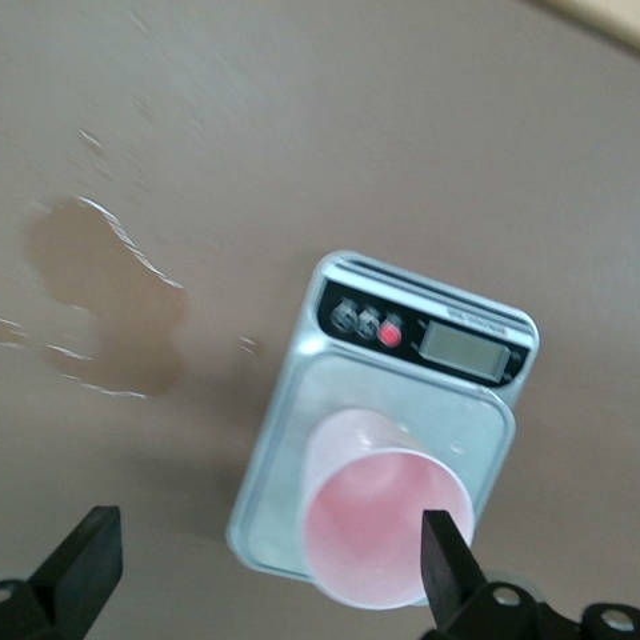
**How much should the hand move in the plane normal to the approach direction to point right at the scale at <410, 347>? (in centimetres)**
7.3 cm to the right / 3.6 cm up

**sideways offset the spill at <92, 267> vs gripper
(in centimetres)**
11.4 cm to the left

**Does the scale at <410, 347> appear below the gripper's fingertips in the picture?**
no

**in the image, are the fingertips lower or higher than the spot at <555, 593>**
higher

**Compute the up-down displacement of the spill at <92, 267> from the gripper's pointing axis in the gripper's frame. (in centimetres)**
8.4 cm up

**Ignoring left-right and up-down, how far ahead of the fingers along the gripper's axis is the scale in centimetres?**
15.1 cm

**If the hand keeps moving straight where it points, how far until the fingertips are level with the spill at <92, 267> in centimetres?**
14.5 cm

